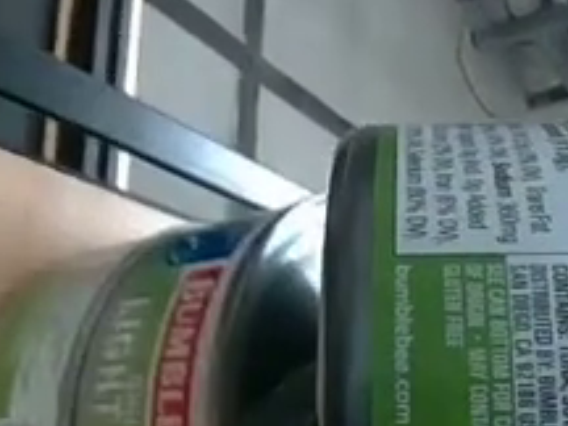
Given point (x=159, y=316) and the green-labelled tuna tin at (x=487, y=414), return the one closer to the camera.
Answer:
the green-labelled tuna tin at (x=487, y=414)
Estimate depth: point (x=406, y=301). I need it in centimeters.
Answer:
~8.4 centimeters
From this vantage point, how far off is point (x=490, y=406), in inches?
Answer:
~3.1 inches
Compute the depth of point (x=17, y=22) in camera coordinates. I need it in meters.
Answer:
~0.382 meters
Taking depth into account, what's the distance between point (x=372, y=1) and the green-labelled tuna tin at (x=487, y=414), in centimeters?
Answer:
~253.1 centimeters
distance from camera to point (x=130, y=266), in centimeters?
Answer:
~15.5 centimeters
